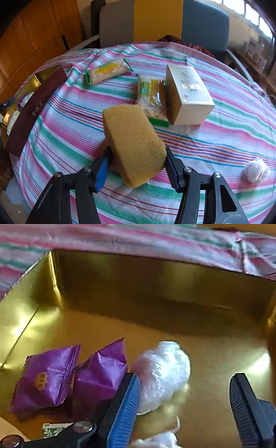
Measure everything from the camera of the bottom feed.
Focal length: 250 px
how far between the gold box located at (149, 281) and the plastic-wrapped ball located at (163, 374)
Close to 5.4 inches.
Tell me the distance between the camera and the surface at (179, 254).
The surface at (179, 254) sits about 14.0 inches away.
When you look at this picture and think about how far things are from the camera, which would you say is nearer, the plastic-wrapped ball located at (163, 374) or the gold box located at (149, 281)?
Pretty sure it's the plastic-wrapped ball.
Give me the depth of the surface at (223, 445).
Somewhere near 6.9 inches.
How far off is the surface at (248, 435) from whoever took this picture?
The depth is 3.2 inches.
